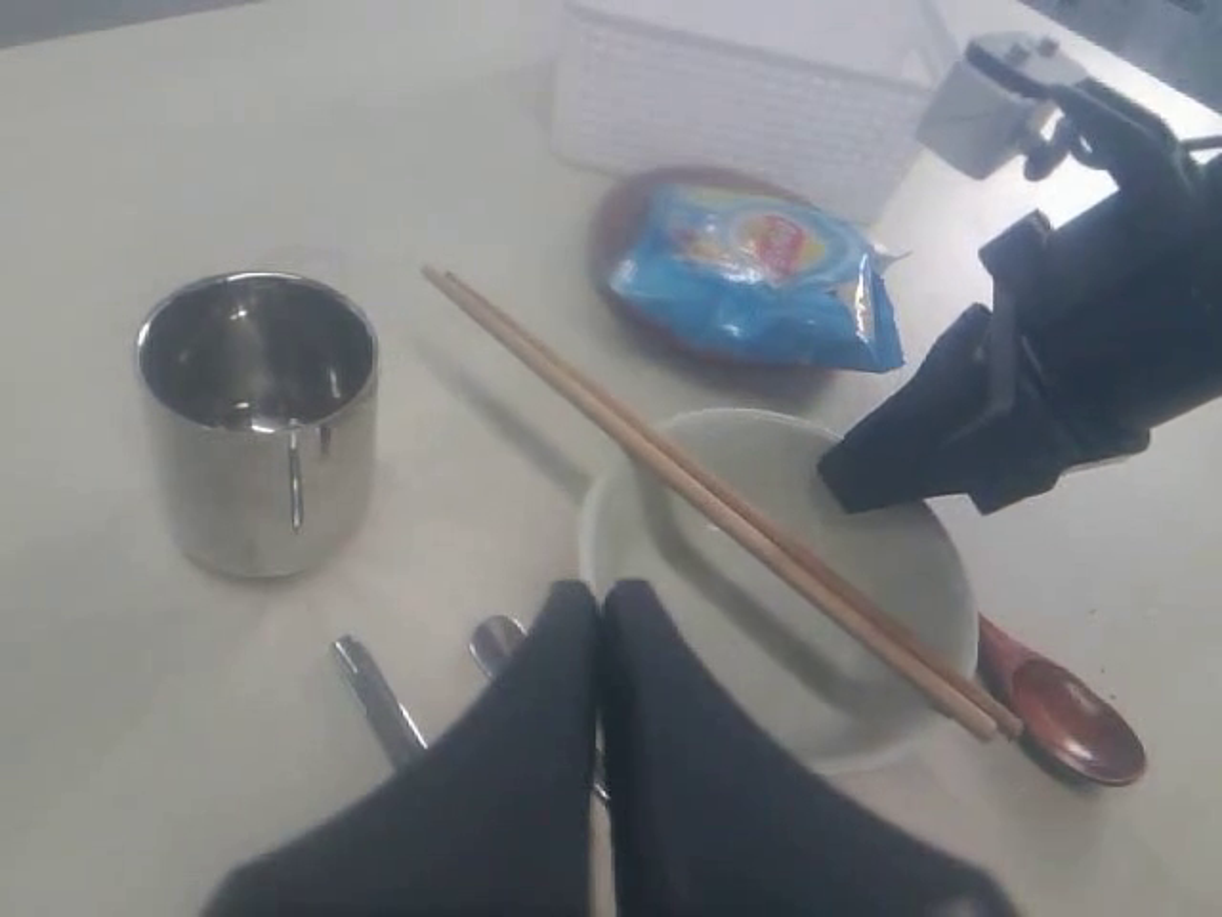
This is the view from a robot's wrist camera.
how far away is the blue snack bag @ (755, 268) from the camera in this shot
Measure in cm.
It's roughly 42.9 centimetres from the lens.
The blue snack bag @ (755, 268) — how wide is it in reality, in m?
I'd estimate 0.126 metres.
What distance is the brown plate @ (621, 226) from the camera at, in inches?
18.5 inches.
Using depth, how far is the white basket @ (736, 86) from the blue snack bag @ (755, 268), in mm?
~134 millimetres
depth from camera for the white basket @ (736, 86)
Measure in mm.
Looks like 507 millimetres.
